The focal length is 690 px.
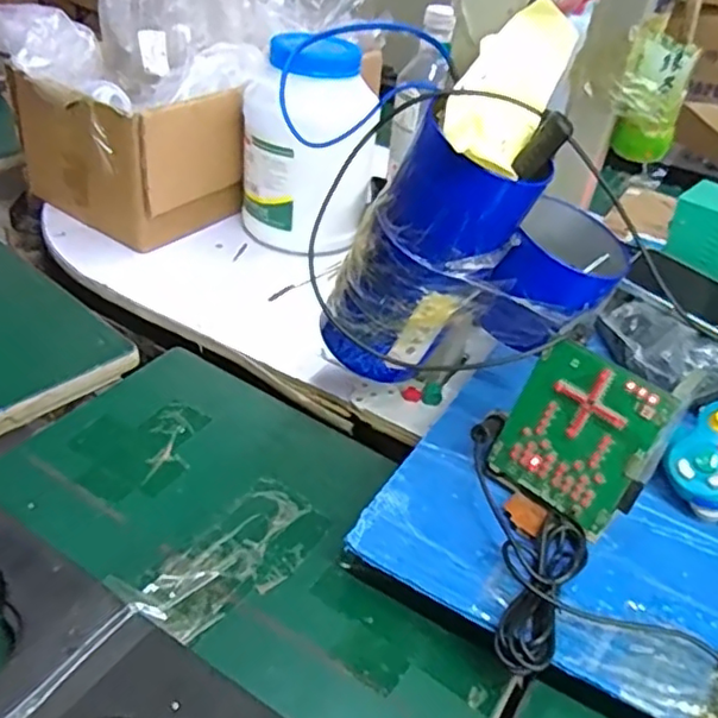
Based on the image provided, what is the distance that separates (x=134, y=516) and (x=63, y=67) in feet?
1.676

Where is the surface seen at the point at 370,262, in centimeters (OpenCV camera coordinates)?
(0.8, -6.9, 49.6)

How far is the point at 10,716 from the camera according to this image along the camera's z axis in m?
0.349

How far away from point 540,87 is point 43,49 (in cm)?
54.0

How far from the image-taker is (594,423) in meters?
0.447

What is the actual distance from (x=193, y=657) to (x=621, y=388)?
0.986 feet

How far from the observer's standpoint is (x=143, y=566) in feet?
1.530

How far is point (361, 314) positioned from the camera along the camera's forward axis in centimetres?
51.6

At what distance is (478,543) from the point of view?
45.9cm

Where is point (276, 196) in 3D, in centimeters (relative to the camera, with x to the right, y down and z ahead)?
(-9.1, -17.9, 76.3)

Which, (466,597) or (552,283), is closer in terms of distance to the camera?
(466,597)

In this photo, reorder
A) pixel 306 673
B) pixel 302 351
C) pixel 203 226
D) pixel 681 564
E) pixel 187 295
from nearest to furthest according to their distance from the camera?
1. pixel 306 673
2. pixel 681 564
3. pixel 302 351
4. pixel 187 295
5. pixel 203 226

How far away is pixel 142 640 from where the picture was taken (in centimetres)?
38.8

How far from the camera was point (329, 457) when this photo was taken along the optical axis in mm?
550

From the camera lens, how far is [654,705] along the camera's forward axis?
38.1cm

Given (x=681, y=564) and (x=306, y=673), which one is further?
(x=681, y=564)

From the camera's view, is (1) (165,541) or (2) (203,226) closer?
(1) (165,541)

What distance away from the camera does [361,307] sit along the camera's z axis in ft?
1.683

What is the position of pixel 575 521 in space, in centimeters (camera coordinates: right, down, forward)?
(14.4, 10.7, 45.8)

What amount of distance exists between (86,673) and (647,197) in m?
0.972

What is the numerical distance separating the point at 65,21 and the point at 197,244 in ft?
0.857

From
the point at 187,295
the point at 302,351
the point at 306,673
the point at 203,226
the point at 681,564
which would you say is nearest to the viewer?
the point at 306,673

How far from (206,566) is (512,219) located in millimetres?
313
